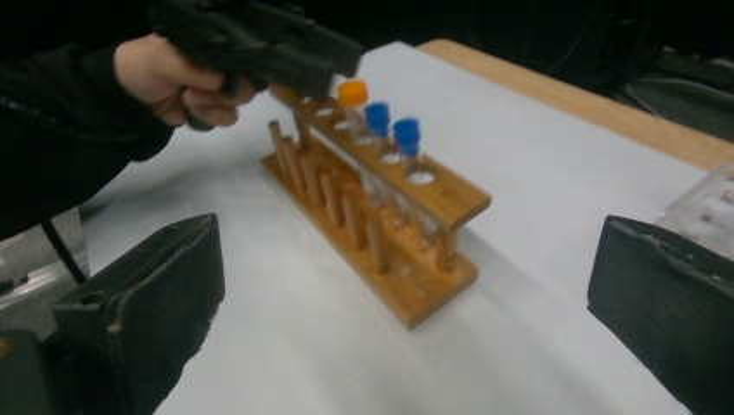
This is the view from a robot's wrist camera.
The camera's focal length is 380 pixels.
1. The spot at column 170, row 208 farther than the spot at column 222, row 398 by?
0.139 m
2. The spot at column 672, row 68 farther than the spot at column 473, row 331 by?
1.445 m
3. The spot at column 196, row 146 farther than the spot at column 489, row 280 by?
0.174 m
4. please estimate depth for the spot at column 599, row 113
0.463 m
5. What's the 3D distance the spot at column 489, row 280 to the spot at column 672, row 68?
2.044 m
